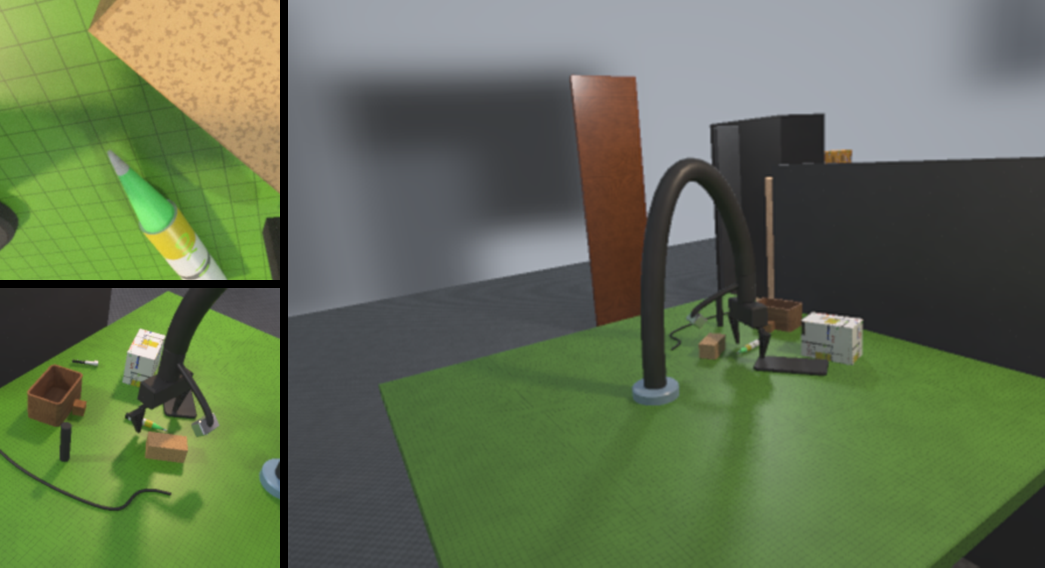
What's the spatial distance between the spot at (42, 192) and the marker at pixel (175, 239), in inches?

Approximately 1.9 inches.

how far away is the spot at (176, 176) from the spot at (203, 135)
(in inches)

My estimate is 0.8 inches.

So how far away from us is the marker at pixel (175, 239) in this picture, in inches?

Approximately 4.9 inches.

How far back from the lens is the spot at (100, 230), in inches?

It's 5.8 inches away.

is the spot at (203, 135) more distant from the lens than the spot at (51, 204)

no

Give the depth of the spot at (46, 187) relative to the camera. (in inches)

5.2 inches.

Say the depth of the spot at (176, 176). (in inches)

I'd estimate 4.9 inches.

